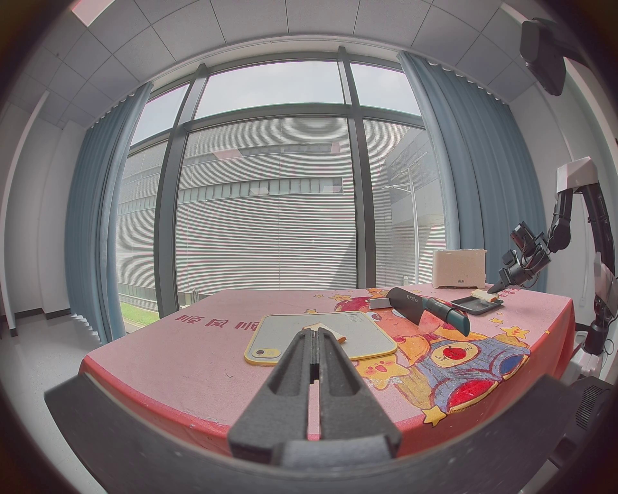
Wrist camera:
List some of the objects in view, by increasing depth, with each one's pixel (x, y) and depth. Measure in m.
black knife: [412, 306]; 0.348 m
white toaster: [458, 268]; 0.547 m

